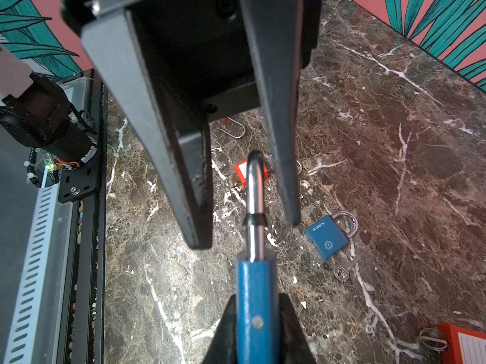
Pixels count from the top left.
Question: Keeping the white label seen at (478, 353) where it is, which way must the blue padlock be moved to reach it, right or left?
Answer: Right

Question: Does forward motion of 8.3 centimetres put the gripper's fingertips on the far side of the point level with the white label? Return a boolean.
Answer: True

